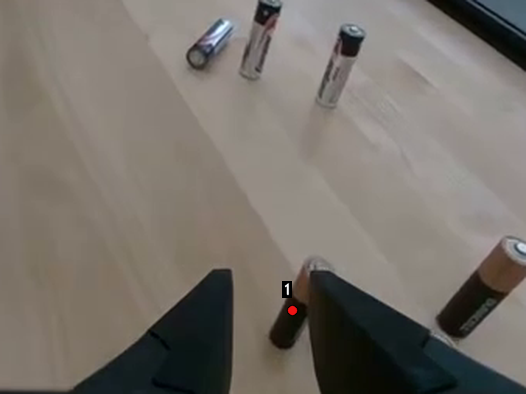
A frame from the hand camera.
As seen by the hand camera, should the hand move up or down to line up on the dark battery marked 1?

Down.

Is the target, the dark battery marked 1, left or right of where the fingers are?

Right.

